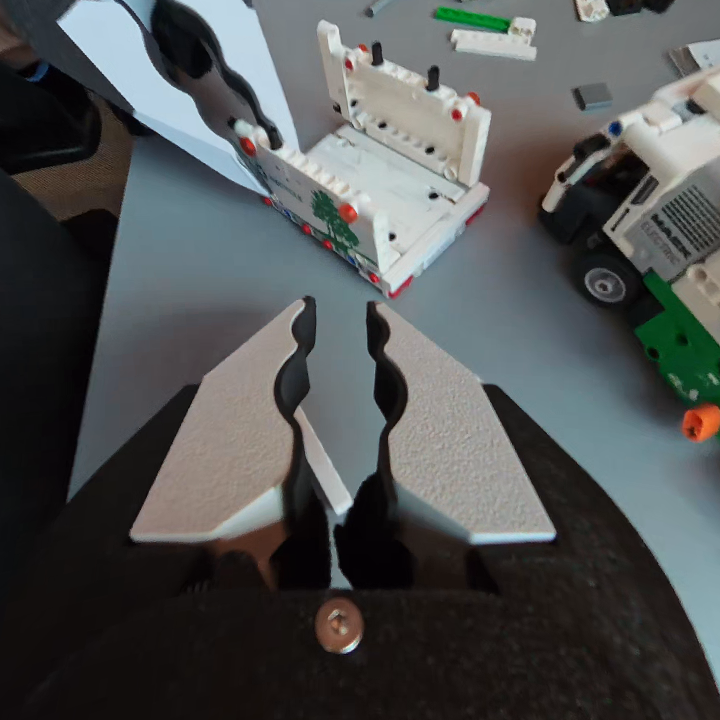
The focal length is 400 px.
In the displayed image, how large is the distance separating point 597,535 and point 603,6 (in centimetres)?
32.6

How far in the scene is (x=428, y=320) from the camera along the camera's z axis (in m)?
0.20

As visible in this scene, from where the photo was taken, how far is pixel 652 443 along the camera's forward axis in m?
0.18

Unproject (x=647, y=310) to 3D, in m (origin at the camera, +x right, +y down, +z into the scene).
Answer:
(0.115, -0.021, 0.165)

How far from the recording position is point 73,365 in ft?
0.67

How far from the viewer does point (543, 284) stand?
0.656 ft

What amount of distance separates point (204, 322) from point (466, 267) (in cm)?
13.6

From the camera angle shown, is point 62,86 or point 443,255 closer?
point 443,255

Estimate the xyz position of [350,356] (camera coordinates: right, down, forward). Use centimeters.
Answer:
(-0.5, -0.2, 19.3)

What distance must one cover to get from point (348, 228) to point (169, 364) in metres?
0.11

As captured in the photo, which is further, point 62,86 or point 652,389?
point 62,86

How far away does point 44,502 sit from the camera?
18.0 centimetres

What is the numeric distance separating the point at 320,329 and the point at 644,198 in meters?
0.14

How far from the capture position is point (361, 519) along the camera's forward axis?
16.9 cm

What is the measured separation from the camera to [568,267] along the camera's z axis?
0.20 meters

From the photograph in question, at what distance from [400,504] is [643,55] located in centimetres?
31.5

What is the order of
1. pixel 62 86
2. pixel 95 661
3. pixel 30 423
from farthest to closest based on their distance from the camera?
pixel 62 86 → pixel 30 423 → pixel 95 661

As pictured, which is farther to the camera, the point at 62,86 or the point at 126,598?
the point at 62,86

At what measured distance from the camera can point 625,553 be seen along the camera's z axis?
2.50 inches

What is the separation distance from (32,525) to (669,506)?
0.27 meters

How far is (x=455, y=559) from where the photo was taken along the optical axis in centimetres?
6.2

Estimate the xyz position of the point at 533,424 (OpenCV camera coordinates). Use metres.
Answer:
(0.036, 0.013, 0.086)

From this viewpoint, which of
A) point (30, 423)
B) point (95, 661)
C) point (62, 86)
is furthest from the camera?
point (62, 86)
